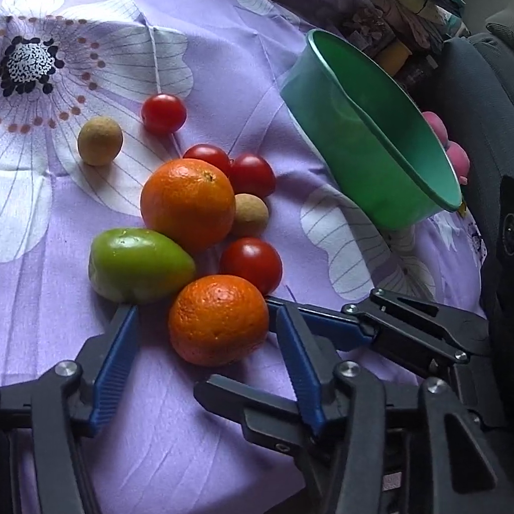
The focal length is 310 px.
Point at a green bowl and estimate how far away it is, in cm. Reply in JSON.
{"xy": [382, 153], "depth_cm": 16.4}
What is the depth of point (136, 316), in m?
0.114
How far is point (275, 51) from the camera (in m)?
0.301
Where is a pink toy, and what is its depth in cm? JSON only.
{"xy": [457, 157], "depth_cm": 47.7}
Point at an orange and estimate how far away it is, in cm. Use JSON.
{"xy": [219, 315], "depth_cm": 11.1}
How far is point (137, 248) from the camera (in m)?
0.116
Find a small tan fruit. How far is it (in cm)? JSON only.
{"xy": [100, 139], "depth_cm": 14.6}
